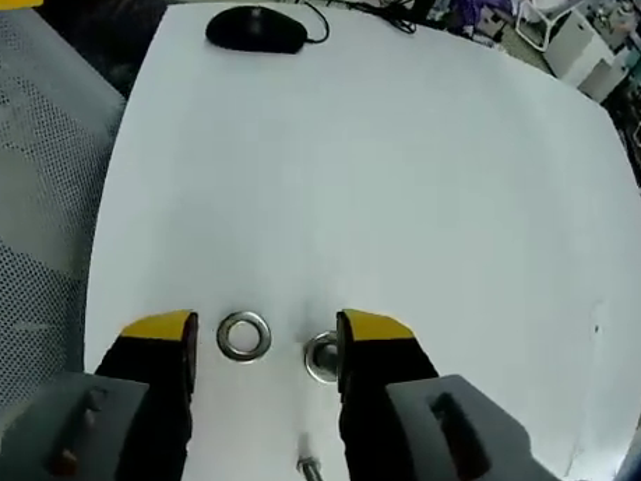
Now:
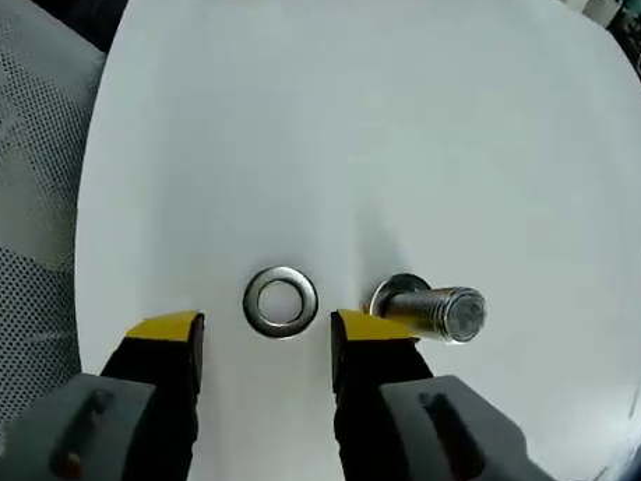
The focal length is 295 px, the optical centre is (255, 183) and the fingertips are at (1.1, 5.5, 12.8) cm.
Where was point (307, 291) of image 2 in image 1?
[264, 330]
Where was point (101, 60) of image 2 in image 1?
[122, 105]
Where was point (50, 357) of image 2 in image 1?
[34, 345]
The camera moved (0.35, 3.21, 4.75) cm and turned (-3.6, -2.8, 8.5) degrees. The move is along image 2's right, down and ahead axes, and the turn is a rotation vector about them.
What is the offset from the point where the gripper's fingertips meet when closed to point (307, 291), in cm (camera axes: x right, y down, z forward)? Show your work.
Match in image 1: (264, 330)
Lens distortion: too large to triangulate
Depth: about 13.9 cm
Right of the camera: about 2.6 cm
Down from the camera: about 5.4 cm
From the fingertips = (right, down, depth) - fingertips = (2.6, 5.4, 13.9) - (1.1, 5.5, 12.8) = (1.5, -0.1, 1.1) cm
Between the fingers? maybe
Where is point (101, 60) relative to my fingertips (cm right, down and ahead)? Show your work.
Match in image 1: (122, 105)
Lens distortion: too large to triangulate
Depth: about 22.1 cm
Right of the camera: about -13.8 cm
Down from the camera: about -11.0 cm
From the fingertips = (right, down, depth) - fingertips = (-13.8, -11.0, 22.1) - (1.1, 5.5, 12.8) = (-14.9, -16.5, 9.3) cm
Between the fingers? no
